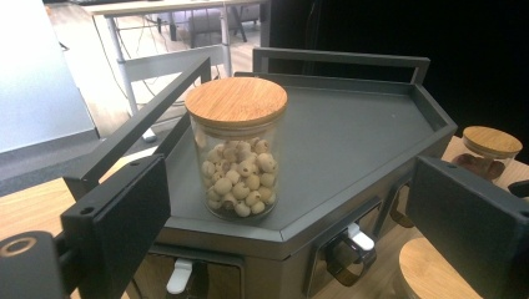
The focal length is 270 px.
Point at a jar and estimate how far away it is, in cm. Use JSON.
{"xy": [236, 106], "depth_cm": 16.0}
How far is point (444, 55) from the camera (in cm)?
86.1
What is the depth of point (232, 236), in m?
0.165
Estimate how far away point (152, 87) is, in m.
2.341
